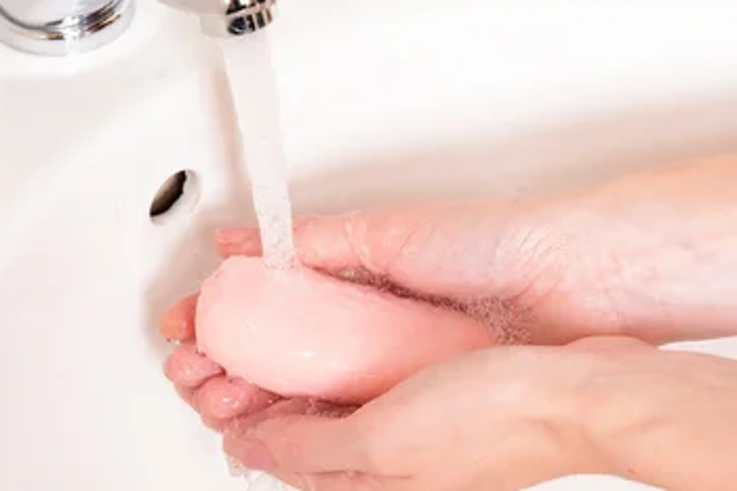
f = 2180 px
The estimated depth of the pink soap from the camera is 28.0 inches.
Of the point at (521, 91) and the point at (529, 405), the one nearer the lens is the point at (529, 405).
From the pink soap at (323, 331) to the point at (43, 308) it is 3.6 inches.
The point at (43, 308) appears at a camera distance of 28.0 inches.
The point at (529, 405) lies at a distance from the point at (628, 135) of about 5.9 inches.
